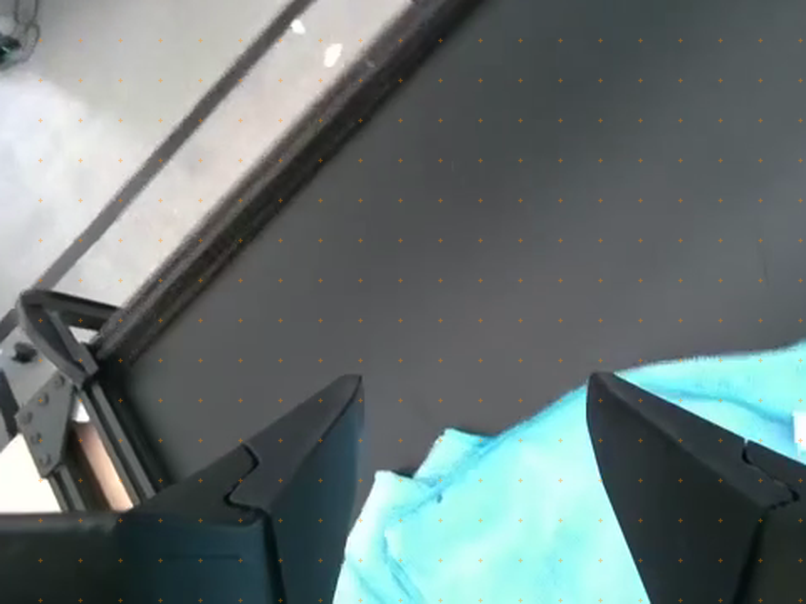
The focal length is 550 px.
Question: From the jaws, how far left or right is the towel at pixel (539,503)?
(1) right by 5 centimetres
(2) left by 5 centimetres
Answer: (1) right by 5 centimetres

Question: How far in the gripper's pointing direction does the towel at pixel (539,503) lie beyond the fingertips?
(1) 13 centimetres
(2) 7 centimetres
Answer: (1) 13 centimetres

